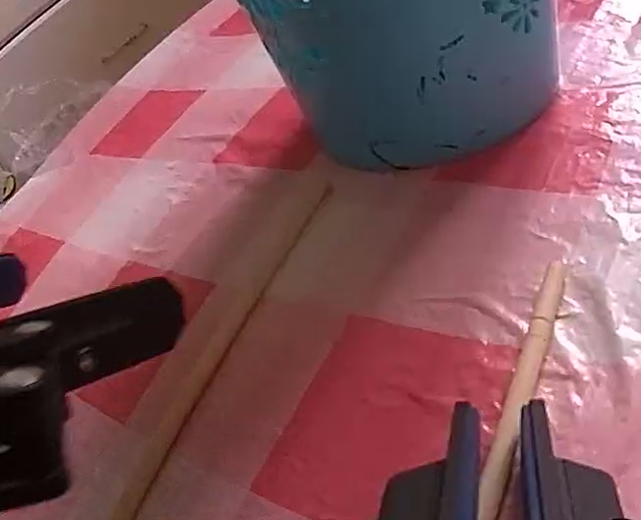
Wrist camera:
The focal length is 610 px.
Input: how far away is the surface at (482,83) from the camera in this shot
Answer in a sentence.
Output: Along the camera's viewing axis, the surface at (482,83) is 18.1 cm out.
